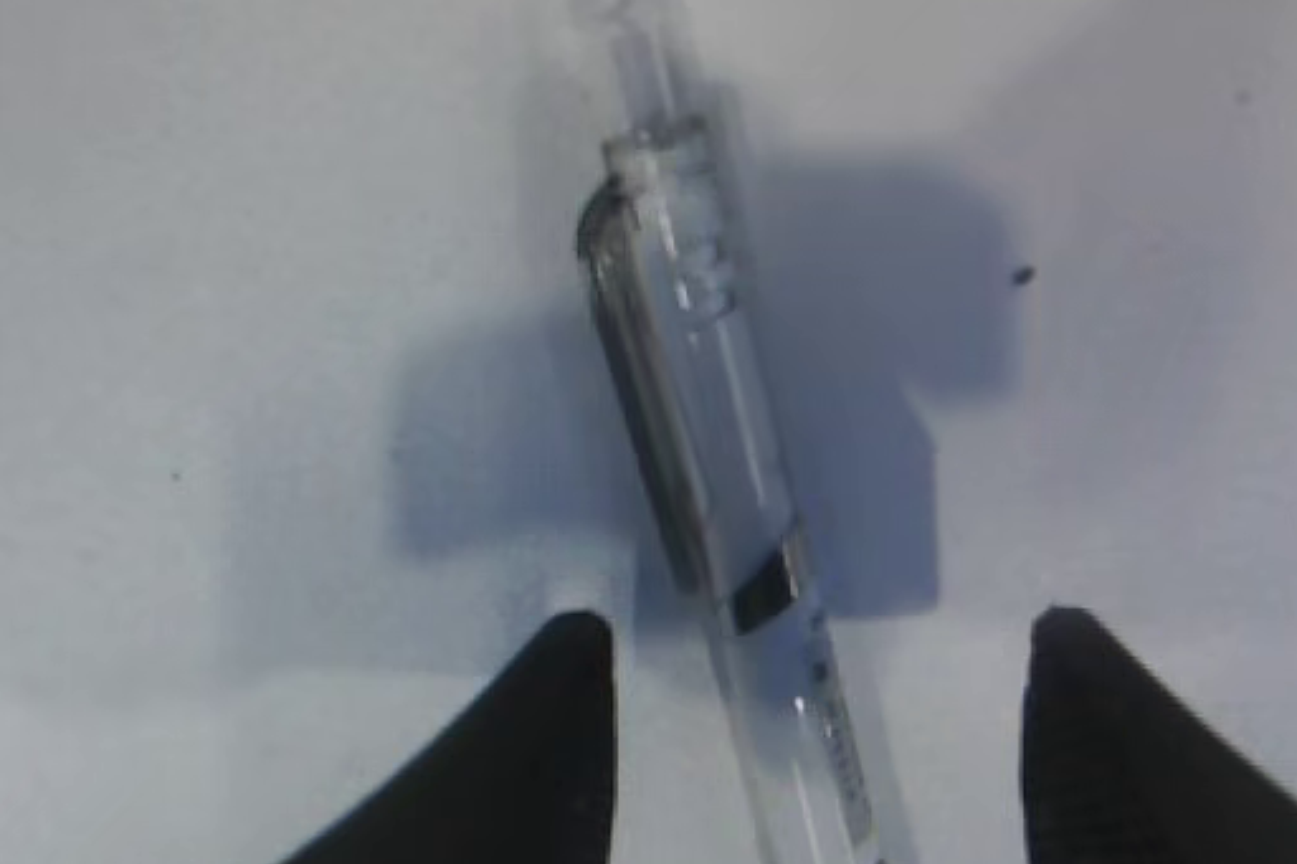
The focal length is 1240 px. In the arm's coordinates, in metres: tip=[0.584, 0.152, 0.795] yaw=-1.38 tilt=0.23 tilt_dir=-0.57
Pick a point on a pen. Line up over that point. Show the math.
Pen: at (725, 518)
Spot straight below the gripper: (807, 656)
Offset right in the picture ≈ -0.008 m
Offset up in the picture ≈ 0.015 m
Picture right, in the arm's axes = (cos(yaw), sin(yaw)) = (cos(-1.38), sin(-1.38)) = (0.190, -0.982)
Picture up, in the arm's axes = (-sin(yaw), cos(yaw)) = (0.982, 0.190)
Move = offset right · picture right + offset up · picture up = -0.008 · (0.190, -0.982) + 0.015 · (0.982, 0.190) = (0.013, 0.011) m
Goal = tip + move = (0.584, 0.152) + (0.013, 0.011) = (0.597, 0.163) m
Distance to move = √(0.013² + 0.011²) = 0.017 m
Lined up to begin with (within 0.02 m)? 0.017 < 0.02, so yes
